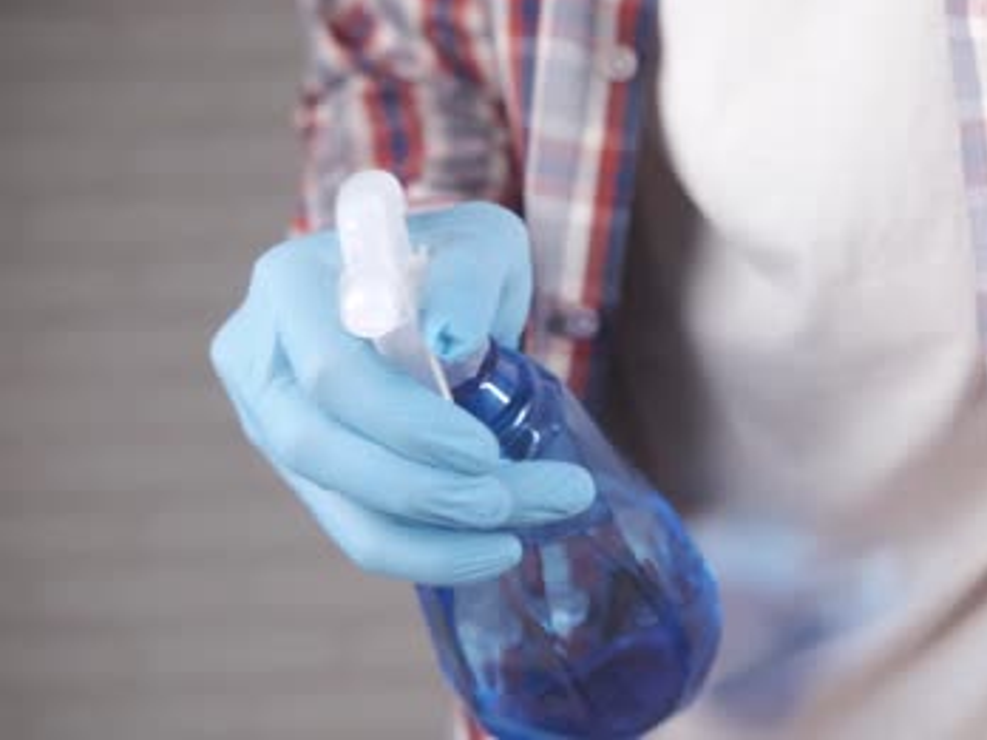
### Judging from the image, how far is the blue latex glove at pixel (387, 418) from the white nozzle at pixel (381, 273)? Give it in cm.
About 5.6cm

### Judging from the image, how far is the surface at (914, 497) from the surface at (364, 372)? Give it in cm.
About 19.5cm

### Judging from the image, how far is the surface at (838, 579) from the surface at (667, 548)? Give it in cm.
About 9.8cm

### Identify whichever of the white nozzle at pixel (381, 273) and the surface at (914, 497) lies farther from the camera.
The surface at (914, 497)

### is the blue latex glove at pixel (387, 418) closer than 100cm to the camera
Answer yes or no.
Yes

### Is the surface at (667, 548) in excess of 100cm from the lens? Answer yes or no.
No

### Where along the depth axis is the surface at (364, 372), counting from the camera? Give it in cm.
About 69.1cm

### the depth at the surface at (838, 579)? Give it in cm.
About 82.1cm

